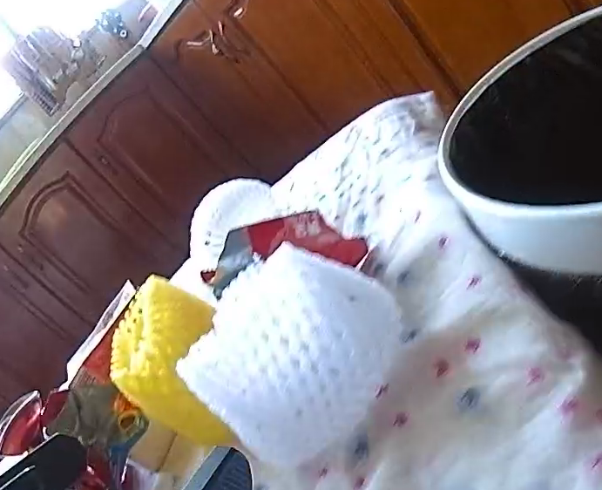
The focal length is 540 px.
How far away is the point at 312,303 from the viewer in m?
0.20

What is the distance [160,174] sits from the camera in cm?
164.1

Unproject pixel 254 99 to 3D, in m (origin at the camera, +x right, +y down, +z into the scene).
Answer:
(-0.134, -0.381, 1.388)

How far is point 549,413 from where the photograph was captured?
14.7 centimetres

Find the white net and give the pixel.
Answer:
(297, 353)

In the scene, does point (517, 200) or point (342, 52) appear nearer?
point (517, 200)

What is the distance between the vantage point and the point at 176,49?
144.6 centimetres

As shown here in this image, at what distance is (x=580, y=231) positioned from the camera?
15.9cm

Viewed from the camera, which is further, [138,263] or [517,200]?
[138,263]

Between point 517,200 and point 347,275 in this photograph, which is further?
point 517,200

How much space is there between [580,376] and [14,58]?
2.12 meters

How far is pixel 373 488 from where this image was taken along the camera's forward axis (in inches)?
6.99

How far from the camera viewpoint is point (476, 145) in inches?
10.52

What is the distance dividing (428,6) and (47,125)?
160.8 centimetres

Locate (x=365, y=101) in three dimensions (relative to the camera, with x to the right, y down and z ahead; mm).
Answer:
(125, -300, 1091)

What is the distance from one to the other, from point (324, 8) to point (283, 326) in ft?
2.85

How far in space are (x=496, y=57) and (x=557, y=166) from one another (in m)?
0.55

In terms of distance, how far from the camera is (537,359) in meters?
0.17
